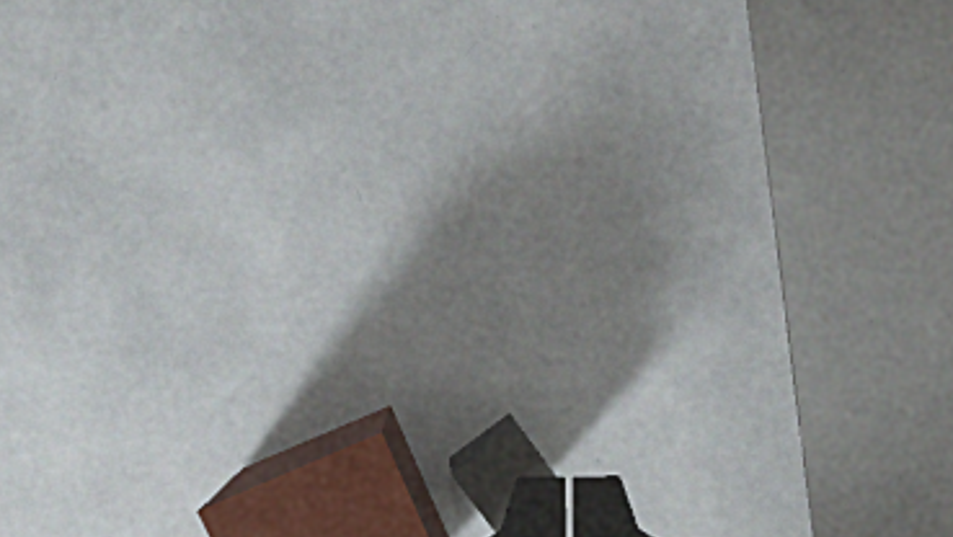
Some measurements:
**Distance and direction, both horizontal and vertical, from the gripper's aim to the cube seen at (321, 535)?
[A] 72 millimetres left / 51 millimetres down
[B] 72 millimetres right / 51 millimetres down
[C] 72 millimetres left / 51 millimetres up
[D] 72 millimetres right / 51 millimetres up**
A

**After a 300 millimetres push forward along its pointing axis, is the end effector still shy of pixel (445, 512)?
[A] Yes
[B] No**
B

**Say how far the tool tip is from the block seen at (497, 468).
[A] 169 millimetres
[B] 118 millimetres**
B

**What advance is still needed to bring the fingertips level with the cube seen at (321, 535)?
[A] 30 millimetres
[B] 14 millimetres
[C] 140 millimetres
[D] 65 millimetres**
D

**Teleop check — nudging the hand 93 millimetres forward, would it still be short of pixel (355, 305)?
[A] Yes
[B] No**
A

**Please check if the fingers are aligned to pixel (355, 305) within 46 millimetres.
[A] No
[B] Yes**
A

